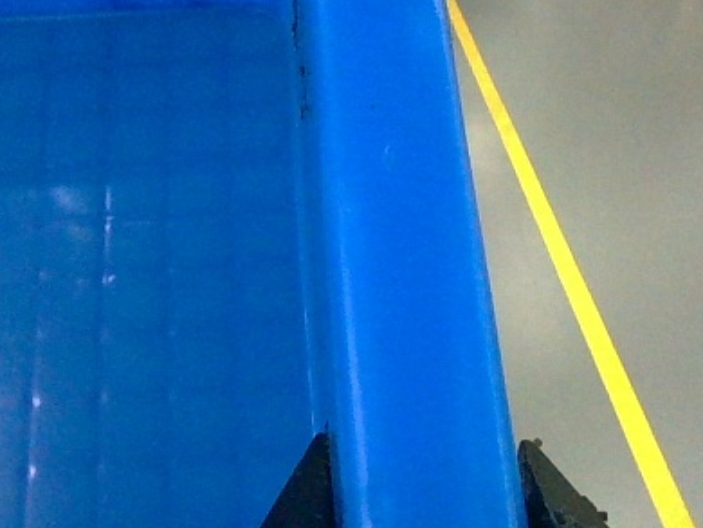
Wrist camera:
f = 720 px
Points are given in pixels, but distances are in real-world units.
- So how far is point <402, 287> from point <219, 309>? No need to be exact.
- 167 millimetres
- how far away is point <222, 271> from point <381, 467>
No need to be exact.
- 175 millimetres
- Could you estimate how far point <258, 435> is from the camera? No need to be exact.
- 219 millimetres
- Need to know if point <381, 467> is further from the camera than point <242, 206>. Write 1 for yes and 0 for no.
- 0
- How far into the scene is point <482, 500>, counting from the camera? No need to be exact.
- 70 millimetres
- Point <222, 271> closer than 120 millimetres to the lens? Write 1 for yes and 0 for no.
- 0
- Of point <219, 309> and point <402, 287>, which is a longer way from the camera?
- point <219, 309>
